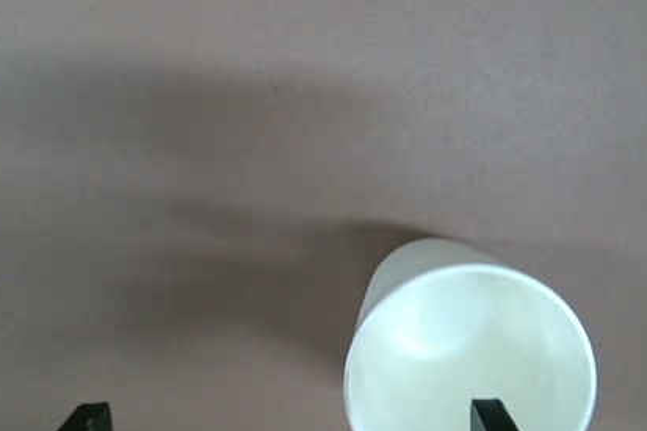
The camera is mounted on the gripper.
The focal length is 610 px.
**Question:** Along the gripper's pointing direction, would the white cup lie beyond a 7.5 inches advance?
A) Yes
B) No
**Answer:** B

